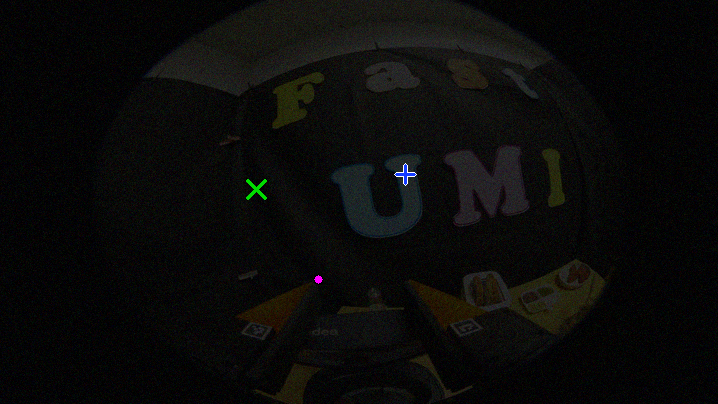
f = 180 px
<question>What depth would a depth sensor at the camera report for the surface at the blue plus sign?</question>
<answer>Approx. 62.2 cm</answer>
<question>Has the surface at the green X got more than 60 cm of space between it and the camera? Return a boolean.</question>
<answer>True</answer>
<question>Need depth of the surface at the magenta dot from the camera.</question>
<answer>Approx. 70.5 cm</answer>
